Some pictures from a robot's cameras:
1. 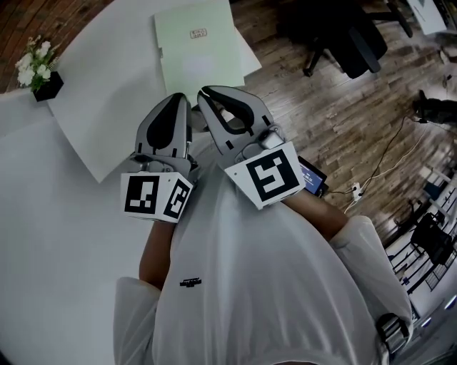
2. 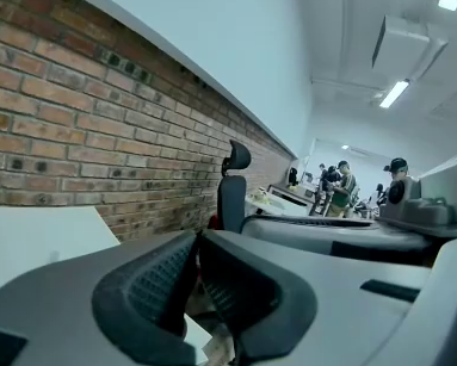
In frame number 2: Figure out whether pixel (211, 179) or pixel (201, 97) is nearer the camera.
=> pixel (201, 97)
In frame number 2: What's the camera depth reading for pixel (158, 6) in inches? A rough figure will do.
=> 14 inches
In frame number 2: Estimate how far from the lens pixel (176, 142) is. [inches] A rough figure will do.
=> 36 inches
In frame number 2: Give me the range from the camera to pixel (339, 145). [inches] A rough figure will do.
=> 177 inches
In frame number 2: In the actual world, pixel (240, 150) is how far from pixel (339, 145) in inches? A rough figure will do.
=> 178 inches
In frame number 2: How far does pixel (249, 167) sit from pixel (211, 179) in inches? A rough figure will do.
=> 31 inches
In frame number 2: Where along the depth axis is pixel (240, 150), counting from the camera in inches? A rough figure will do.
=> 43 inches
